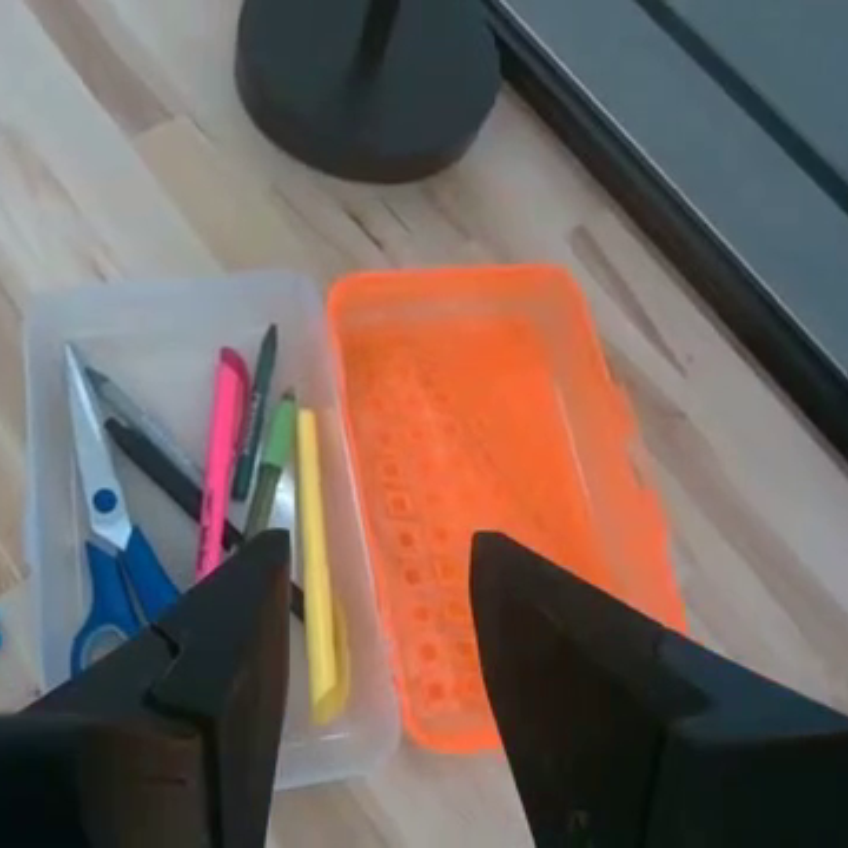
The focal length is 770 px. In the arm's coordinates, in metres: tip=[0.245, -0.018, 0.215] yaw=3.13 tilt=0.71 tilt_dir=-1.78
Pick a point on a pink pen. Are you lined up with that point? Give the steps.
Pink pen: pixel (232, 375)
Spot straight below the gripper: (242, 650)
Error right in the picture ≈ -0.010 m
Error up in the picture ≈ 0.120 m
Picture right, in the arm's axes = (cos(yaw), sin(yaw)) = (cos(3.13), sin(3.13)) = (-1.000, 0.012)
Picture up, in the arm's axes = (-sin(yaw), cos(yaw)) = (-0.012, -1.000)
Move = error right * picture right + error up * picture up = -0.010 * (-1.000, 0.012) + 0.120 * (-0.012, -1.000) = (0.009, -0.120) m
Goal = tip + move = (0.245, -0.018) + (0.009, -0.120) = (0.254, -0.138) m
Distance to move = sqrt(0.009^2 + (-0.120)^2) = 0.120 m
Lined up (within 0.02 m)? 0.120 >= 0.02, so no
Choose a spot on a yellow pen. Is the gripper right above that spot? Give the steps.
Yellow pen: pixel (326, 674)
Spot straight below the gripper: (242, 650)
Error right in the picture ≈ 0.030 m
Error up in the picture ≈ -0.011 m
Picture right, in the arm's axes = (cos(yaw), sin(yaw)) = (cos(3.13), sin(3.13)) = (-1.000, 0.012)
Picture up, in the arm's axes = (-sin(yaw), cos(yaw)) = (-0.012, -1.000)
Move = error right * picture right + error up * picture up = 0.030 * (-1.000, 0.012) + (-0.011) * (-0.012, -1.000) = (-0.030, 0.011) m
Goal = tip + move = (0.245, -0.018) + (-0.030, 0.011) = (0.215, -0.007) m
Distance to move = sqrt((-0.030)^2 + 0.011^2) = 0.032 m
Lined up (within 0.02 m)? 0.032 >= 0.02, so no
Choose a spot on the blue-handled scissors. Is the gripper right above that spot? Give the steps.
Blue-handled scissors: pixel (116, 550)
Spot straight below the gripper: (242, 650)
Error right in the picture ≈ -0.055 m
Error up in the picture ≈ 0.039 m
Picture right, in the arm's axes = (cos(yaw), sin(yaw)) = (cos(3.13), sin(3.13)) = (-1.000, 0.012)
Picture up, in the arm's axes = (-sin(yaw), cos(yaw)) = (-0.012, -1.000)
Move = error right * picture right + error up * picture up = -0.055 * (-1.000, 0.012) + 0.039 * (-0.012, -1.000) = (0.055, -0.040) m
Goal = tip + move = (0.245, -0.018) + (0.055, -0.040) = (0.300, -0.058) m
Distance to move = sqrt(0.055^2 + (-0.040)^2) = 0.068 m
Lined up (within 0.02 m)? 0.068 >= 0.02, so no
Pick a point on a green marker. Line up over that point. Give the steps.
Green marker: pixel (286, 413)
Spot straight below the gripper: (242, 650)
Error right in the picture ≈ 0.015 m
Error up in the picture ≈ 0.103 m
Picture right, in the arm's axes = (cos(yaw), sin(yaw)) = (cos(3.13), sin(3.13)) = (-1.000, 0.012)
Picture up, in the arm's axes = (-sin(yaw), cos(yaw)) = (-0.012, -1.000)
Move = error right * picture right + error up * picture up = 0.015 * (-1.000, 0.012) + 0.103 * (-0.012, -1.000) = (-0.016, -0.103) m
Goal = tip + move = (0.245, -0.018) + (-0.016, -0.103) = (0.229, -0.121) m
Distance to move = sqrt((-0.016)^2 + (-0.103)^2) = 0.104 m
Lined up to begin with (within 0.02 m)? 0.104 >= 0.02, so no
